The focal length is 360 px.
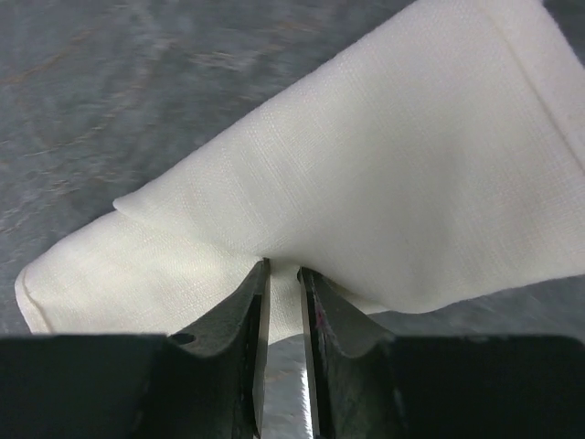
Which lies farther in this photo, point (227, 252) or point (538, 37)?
point (227, 252)

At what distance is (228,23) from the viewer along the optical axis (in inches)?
5.31

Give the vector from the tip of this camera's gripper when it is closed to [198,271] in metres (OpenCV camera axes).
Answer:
(-0.039, 0.002, 0.011)

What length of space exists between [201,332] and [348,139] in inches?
2.95

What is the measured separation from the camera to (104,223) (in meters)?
0.17

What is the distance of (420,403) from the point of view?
0.04 meters

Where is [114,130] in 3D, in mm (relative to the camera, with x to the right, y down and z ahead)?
(-82, -42, 165)

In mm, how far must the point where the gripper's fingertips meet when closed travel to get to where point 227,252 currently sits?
26

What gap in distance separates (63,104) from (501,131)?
0.604ft

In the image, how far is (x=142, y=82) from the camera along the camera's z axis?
0.502 feet

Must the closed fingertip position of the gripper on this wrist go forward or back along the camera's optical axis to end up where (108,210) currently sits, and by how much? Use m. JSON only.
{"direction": "forward", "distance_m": 0.031}

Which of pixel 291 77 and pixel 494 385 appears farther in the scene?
pixel 291 77

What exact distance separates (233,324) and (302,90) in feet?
0.28

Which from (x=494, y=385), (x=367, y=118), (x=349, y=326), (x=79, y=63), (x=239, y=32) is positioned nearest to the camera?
(x=494, y=385)

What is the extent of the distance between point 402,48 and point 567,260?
0.265 ft

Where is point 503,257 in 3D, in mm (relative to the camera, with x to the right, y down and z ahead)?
(66, 12, 110)

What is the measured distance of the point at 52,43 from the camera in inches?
6.32

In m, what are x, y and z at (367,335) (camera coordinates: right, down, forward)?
(0.016, 0.024, 0.076)

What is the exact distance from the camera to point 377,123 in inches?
4.44

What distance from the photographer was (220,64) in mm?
140

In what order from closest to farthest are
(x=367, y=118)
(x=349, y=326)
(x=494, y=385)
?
(x=494, y=385) < (x=349, y=326) < (x=367, y=118)

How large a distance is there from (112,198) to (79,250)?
0.03 meters

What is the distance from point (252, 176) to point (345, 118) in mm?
40

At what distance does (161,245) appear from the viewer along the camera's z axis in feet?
0.53

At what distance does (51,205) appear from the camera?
0.19 m

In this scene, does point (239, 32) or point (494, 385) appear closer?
point (494, 385)

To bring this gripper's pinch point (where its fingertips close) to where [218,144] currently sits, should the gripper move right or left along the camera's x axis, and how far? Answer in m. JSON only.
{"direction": "left", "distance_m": 0.028}
